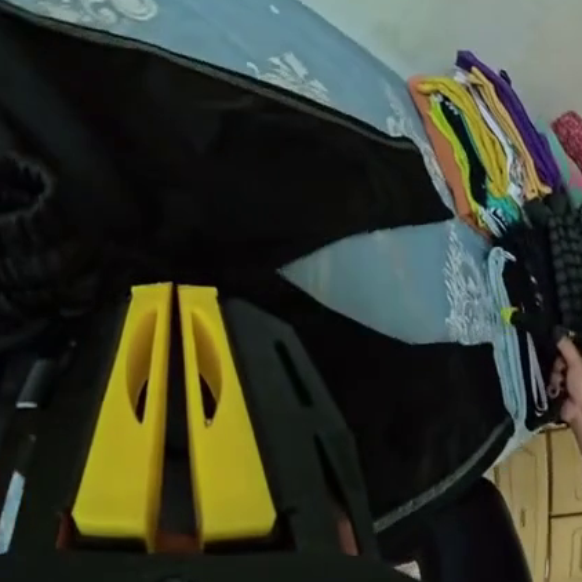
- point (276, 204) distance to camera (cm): 50.6
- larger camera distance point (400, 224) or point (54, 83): point (400, 224)
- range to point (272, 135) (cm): 54.0
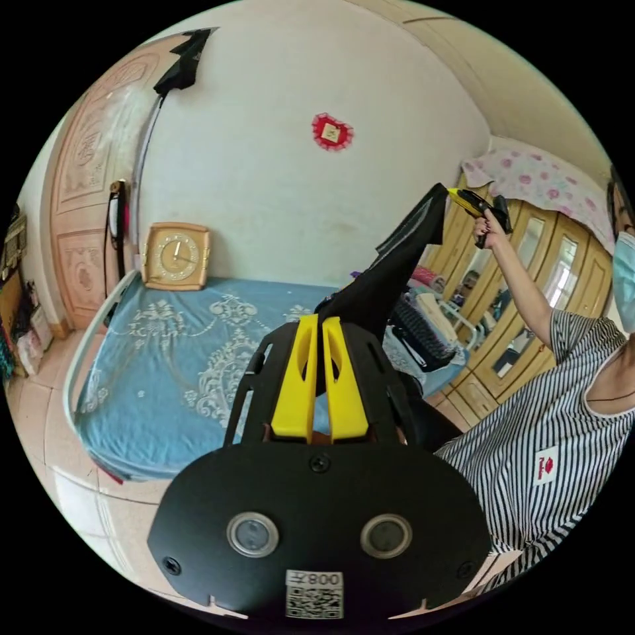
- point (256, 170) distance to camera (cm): 96.0
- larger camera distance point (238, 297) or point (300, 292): point (300, 292)
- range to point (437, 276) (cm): 164.8
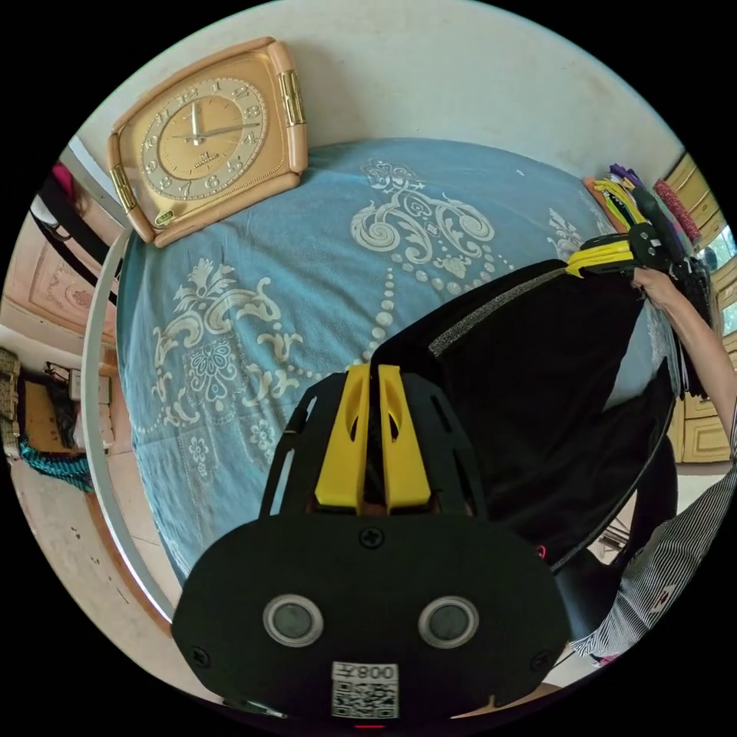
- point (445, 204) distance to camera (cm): 36.6
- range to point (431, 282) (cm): 33.8
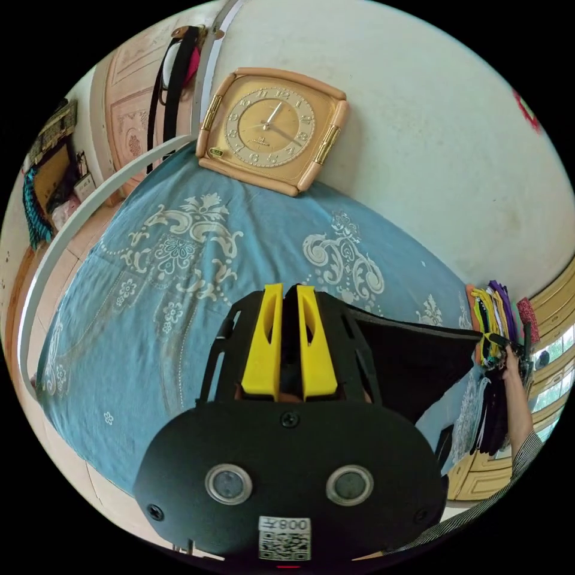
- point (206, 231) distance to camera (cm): 39.4
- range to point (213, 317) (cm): 32.0
